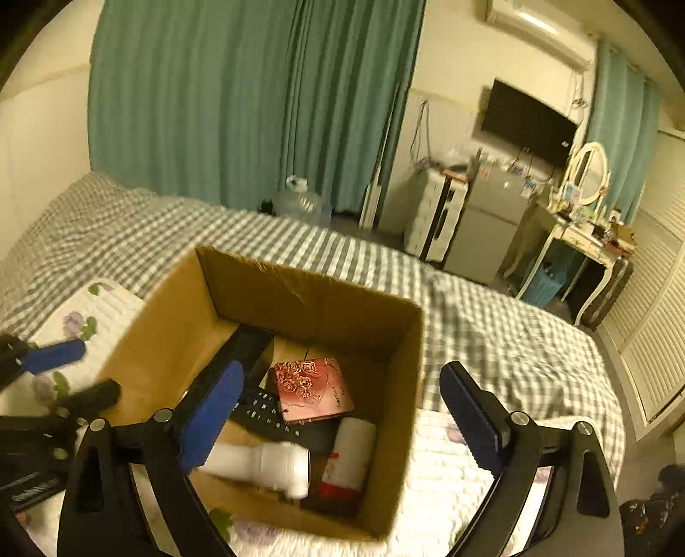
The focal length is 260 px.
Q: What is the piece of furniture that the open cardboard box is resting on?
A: The open cardboard box is resting on a bed.
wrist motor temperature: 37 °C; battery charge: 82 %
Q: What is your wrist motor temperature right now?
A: 37 °C
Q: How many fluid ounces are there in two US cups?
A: 16 fluid ounces
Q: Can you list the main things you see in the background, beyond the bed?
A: I see teal curtains, a wall-mounted TV, an air conditioner, a small grey fridge, and a white vanity table with a mirror.
Q: Could you tell me how far apart the red rose-patterned case seen at (313,390) and the white-and-red tube seen at (349,459) really are? Answer in m.
A: About 0.074 metres
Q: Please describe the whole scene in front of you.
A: I'm looking at a bedroom where a cardboard box holding several items sits on a bed with checkered and floral covers. Behind the bed are teal curtains, a small fridge, a wall-mounted TV and a white vanity table. Black gripper parts with blue pads show at the edges of my view.
